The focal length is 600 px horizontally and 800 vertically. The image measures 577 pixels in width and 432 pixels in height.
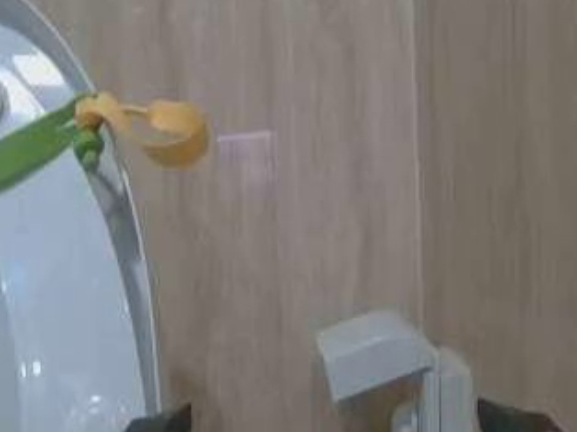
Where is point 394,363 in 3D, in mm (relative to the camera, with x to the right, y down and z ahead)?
(117, 121, 651)

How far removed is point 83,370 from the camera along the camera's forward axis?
1.302 feet

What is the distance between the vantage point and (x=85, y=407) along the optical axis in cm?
39.2

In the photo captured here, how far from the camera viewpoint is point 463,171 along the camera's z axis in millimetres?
643

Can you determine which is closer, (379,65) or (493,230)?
(493,230)

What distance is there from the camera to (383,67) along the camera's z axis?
77.7 cm

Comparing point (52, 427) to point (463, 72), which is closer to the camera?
point (52, 427)

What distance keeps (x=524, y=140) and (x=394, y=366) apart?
9.29 inches

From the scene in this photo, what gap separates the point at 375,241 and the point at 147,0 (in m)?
0.362

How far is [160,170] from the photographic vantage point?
29.66 inches

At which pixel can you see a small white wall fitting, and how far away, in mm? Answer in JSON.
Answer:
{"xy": [390, 374], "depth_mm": 649}

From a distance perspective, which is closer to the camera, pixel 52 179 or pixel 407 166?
pixel 52 179

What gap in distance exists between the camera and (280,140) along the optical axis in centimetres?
76.6

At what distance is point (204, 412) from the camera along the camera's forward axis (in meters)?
0.760

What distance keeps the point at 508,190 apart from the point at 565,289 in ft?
0.347

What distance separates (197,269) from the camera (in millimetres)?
757

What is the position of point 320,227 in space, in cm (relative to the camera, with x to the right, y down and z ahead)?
(4.3, 1.1, 77.3)

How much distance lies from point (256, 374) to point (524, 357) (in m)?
0.351
